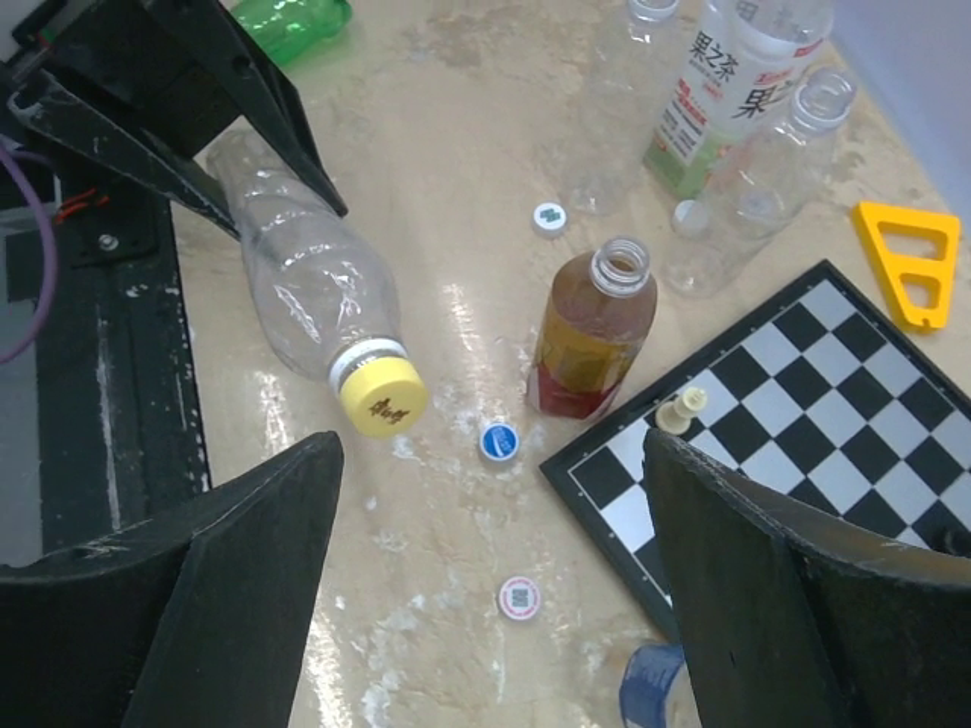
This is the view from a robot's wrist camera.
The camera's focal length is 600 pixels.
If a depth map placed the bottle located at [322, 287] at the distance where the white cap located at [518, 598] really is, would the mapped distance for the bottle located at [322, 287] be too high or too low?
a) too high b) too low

a) too high

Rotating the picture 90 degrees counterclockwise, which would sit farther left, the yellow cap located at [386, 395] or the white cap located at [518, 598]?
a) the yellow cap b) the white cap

a) the yellow cap

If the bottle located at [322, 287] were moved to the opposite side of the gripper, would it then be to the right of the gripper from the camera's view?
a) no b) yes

b) yes

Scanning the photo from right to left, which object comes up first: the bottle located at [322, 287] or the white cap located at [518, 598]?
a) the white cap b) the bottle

a) the white cap

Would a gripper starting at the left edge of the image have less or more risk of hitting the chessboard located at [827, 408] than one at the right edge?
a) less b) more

a) less

